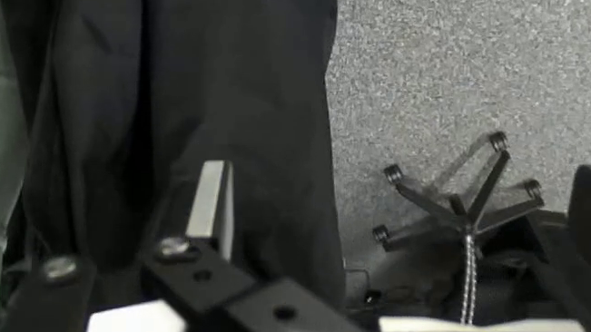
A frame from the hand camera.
Question: How far apart are the hoodie at column 240, row 9 and the spot at column 356, row 11 in real space, point to point? Round it.
Answer: 1.3 meters.

Question: Who is nearer to the camera, the spot at column 504, row 87 or the hoodie at column 240, row 9?
Answer: The hoodie at column 240, row 9.

Question: Distance between the spot at column 357, row 289 and the spot at column 504, row 87 please
Round it.
Answer: 1.2 meters.

Question: State how much farther from the camera the spot at column 356, row 11 is than the spot at column 87, row 49. Round it.
Answer: 1.2 meters.

